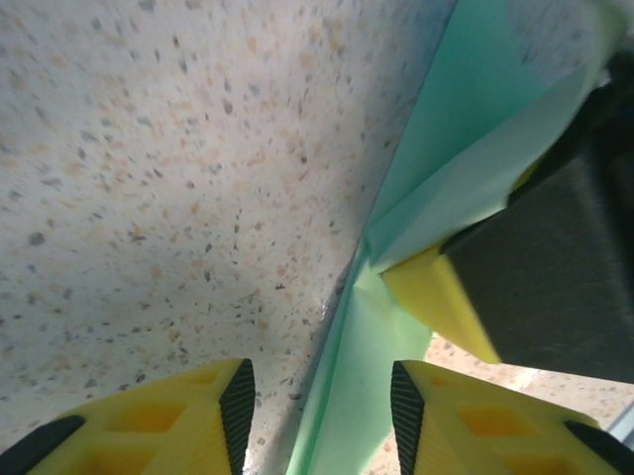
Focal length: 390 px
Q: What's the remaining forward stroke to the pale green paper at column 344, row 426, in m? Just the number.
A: 0.020
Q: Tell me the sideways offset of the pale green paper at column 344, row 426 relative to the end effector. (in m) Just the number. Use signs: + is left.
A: -0.008
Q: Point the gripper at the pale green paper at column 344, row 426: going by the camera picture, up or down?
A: down
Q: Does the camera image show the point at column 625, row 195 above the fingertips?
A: yes
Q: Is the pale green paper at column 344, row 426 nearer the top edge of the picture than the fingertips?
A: no
